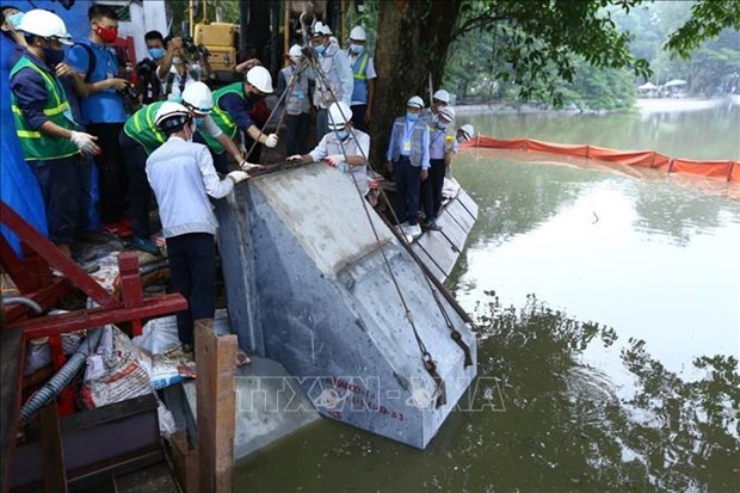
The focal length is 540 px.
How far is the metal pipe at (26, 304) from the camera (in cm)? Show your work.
Opposite edges: (2, 297), (42, 308)
Actual size ≈ 17.8 cm
Apparent size = √((42 − 2)² + (308 − 297)²) = 41 px
Distance from the camera = focal length × actual size / apparent size = 540 × 17.8 / 41 = 234.4 cm
